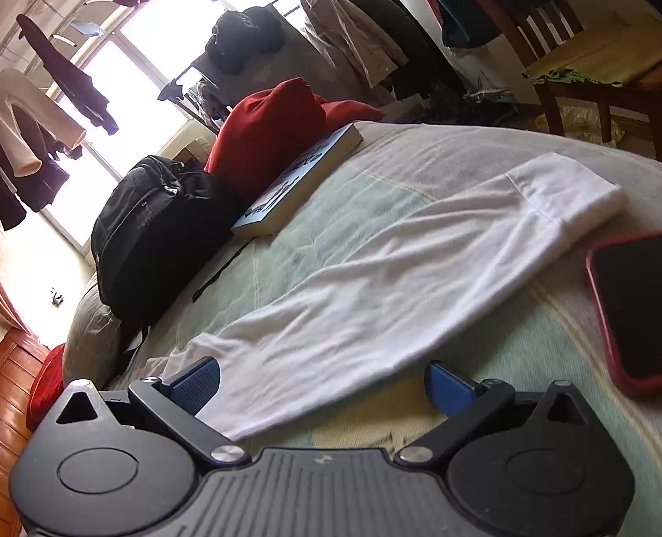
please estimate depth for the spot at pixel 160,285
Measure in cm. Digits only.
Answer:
58.3
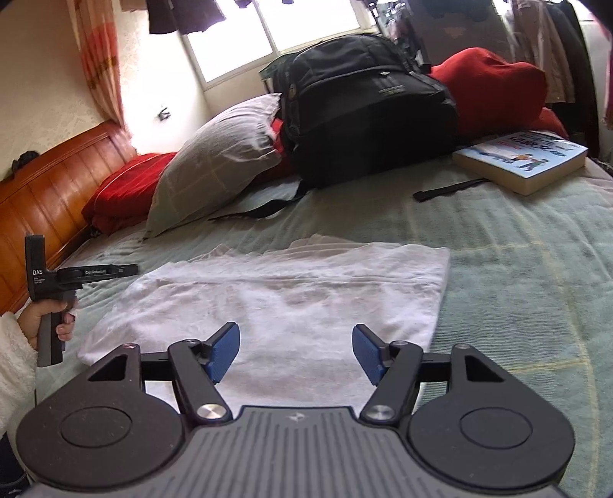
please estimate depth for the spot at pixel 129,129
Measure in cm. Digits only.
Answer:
156.6
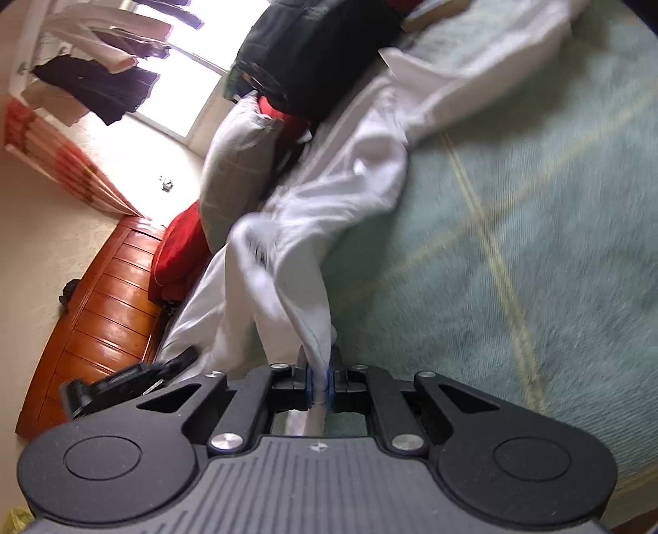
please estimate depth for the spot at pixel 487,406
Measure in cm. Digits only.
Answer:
6.7
